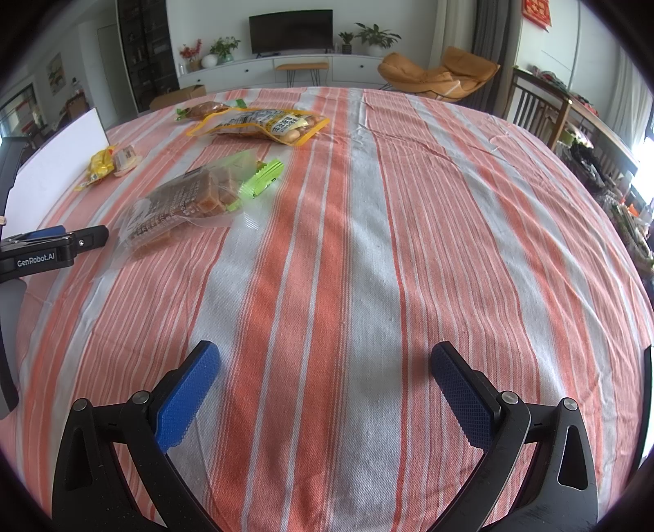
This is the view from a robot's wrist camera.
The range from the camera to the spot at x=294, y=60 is 1.818 m.
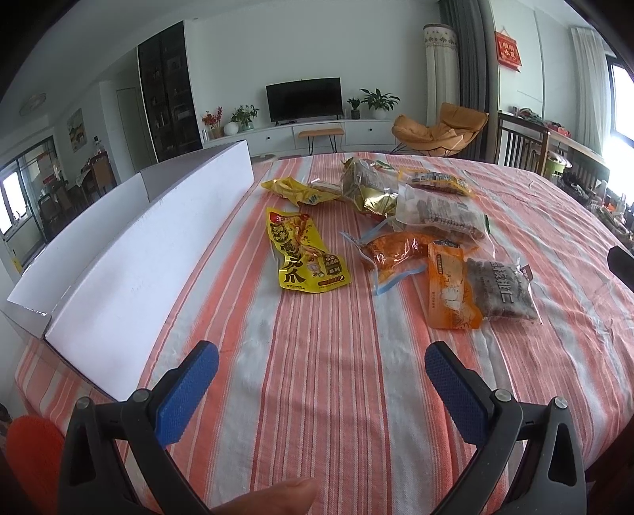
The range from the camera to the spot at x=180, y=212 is 0.236 m.
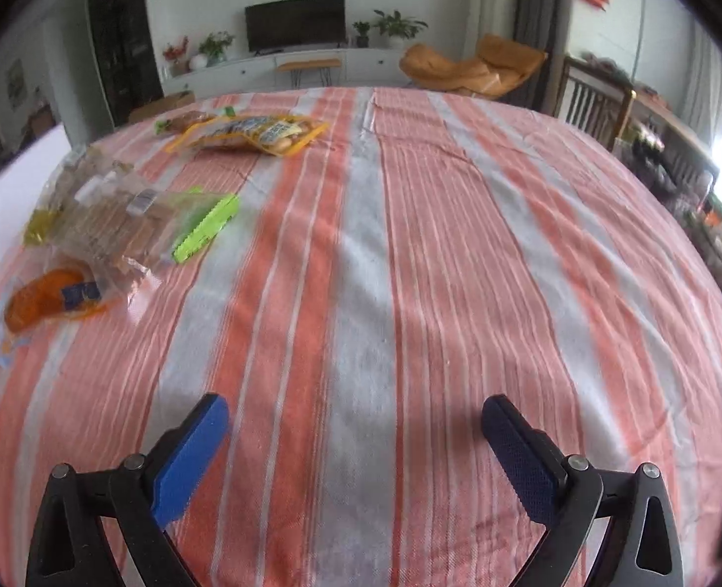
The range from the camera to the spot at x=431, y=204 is 0.195 m.
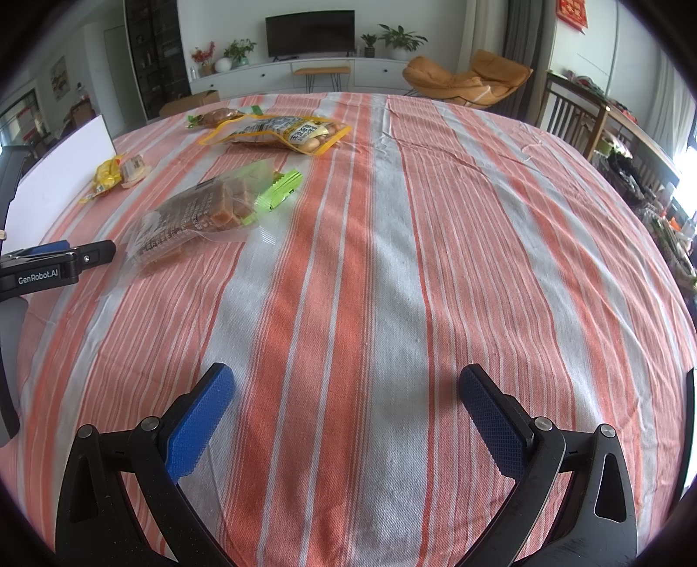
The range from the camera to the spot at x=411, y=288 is 0.140 m.
